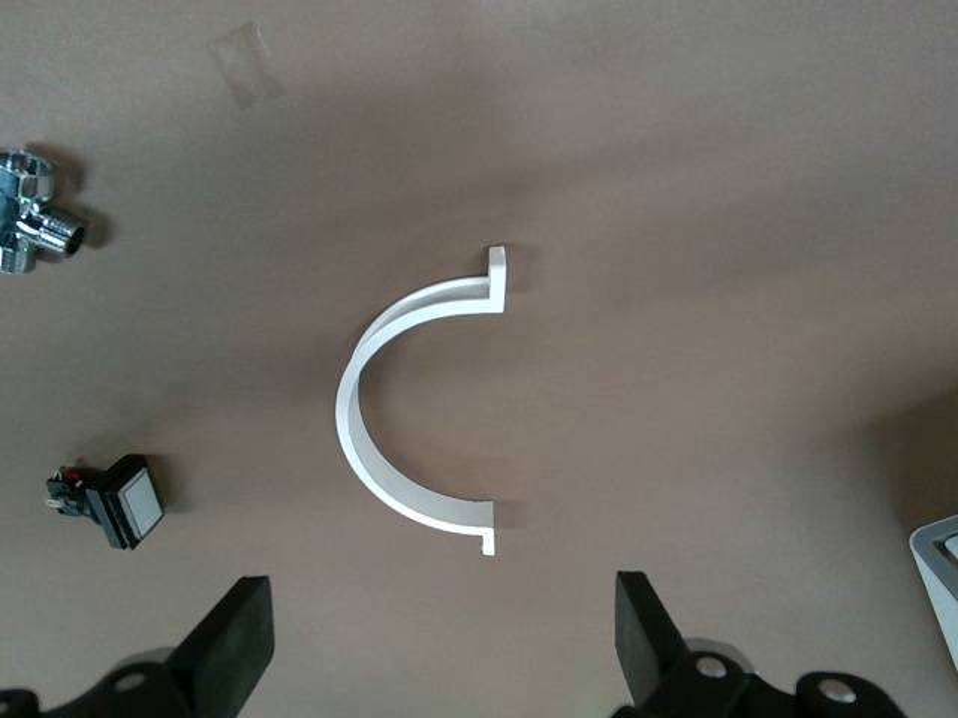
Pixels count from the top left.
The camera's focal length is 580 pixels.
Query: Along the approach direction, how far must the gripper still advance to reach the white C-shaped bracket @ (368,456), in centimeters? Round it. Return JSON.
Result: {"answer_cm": 18}
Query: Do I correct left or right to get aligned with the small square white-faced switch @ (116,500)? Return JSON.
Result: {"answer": "left"}
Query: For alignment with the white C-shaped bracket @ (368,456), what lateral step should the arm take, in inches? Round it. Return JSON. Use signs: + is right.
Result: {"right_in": -2}
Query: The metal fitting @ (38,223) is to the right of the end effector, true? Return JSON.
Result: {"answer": false}
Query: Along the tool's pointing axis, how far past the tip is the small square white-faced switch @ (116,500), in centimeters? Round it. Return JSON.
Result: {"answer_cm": 17}
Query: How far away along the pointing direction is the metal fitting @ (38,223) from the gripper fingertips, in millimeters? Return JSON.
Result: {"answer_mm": 118}
